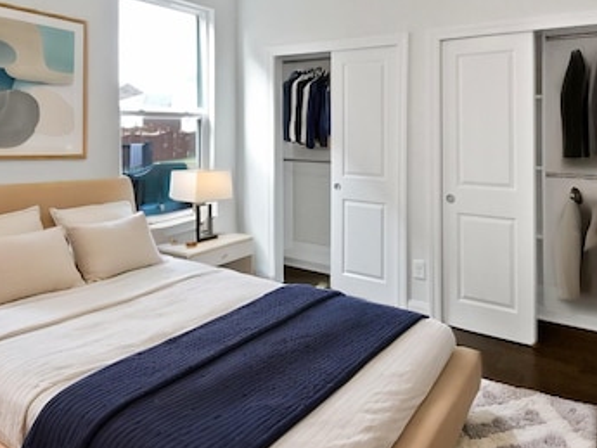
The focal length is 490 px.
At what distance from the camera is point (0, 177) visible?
298 cm

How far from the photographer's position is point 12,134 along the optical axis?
297 centimetres

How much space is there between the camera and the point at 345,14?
3599mm

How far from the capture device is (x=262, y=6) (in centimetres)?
404

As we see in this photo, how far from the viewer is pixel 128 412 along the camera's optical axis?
149cm

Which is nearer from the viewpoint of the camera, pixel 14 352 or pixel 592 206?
pixel 14 352

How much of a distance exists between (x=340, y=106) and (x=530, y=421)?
2.49m

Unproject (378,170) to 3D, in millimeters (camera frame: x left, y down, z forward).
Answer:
(-620, -421, 3691)

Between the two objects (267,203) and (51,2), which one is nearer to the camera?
(51,2)

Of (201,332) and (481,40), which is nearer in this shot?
(201,332)

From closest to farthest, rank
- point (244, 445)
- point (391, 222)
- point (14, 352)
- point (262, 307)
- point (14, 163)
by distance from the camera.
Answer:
point (244, 445), point (14, 352), point (262, 307), point (14, 163), point (391, 222)

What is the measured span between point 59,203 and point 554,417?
9.71 feet

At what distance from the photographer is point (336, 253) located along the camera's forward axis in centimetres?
404

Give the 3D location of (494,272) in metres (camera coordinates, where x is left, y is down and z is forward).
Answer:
(-1.33, 0.32, 3.27)

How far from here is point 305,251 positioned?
16.6 ft

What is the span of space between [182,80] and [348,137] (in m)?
1.42

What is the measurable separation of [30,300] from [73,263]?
29 centimetres

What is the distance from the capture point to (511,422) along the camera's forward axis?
90.7 inches

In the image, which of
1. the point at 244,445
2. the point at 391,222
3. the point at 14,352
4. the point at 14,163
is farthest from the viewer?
the point at 391,222

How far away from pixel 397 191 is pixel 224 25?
206cm

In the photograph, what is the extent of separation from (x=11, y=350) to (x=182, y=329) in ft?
1.94

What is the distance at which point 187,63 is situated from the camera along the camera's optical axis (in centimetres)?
399

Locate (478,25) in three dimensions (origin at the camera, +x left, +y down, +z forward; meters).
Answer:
(-1.20, -1.32, 3.05)
